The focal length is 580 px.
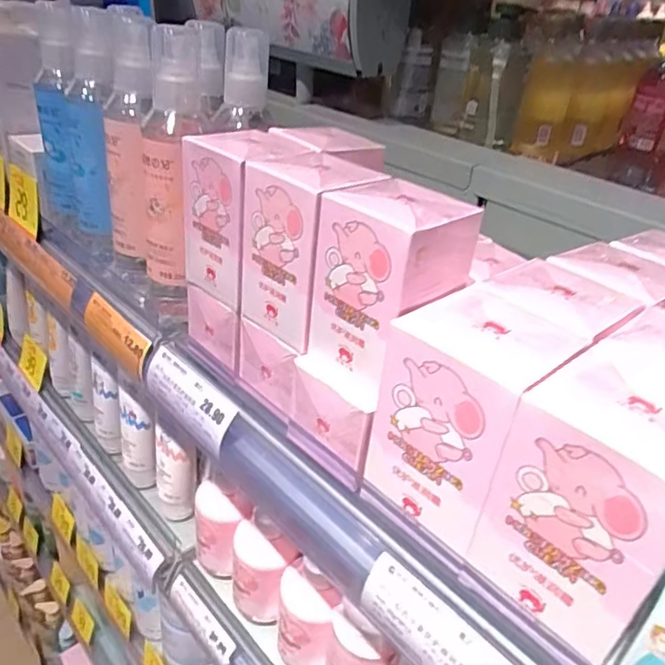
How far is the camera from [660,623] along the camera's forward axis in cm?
19.2

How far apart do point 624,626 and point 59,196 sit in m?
0.495

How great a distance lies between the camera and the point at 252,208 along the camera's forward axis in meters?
0.297

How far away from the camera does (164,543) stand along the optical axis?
551 millimetres

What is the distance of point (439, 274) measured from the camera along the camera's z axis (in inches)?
10.22

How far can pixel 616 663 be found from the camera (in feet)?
0.684

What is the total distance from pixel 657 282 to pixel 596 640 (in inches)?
7.37

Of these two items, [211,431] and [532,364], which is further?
[211,431]

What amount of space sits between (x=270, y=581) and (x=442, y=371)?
297mm

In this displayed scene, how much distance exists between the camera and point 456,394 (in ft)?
0.759

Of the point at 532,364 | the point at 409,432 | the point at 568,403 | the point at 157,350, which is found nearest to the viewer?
the point at 568,403

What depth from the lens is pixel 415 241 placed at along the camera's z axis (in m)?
0.233

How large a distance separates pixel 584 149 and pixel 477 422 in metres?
0.725

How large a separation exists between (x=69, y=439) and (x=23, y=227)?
9.79 inches

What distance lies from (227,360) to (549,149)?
2.056 feet

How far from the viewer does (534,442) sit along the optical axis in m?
0.210

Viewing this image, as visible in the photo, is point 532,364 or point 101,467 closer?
point 532,364

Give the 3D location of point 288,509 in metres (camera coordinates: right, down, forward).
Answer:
(-0.026, 0.106, 0.346)

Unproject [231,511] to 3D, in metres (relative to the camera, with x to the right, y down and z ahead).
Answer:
(-0.085, 0.150, 0.483)

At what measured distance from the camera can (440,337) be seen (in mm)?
237

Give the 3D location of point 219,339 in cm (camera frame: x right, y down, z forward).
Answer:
(-7.0, 0.4, 35.9)

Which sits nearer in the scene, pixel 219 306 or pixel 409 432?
pixel 409 432

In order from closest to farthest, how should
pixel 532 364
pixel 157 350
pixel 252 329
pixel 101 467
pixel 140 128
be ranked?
pixel 532 364, pixel 252 329, pixel 140 128, pixel 157 350, pixel 101 467
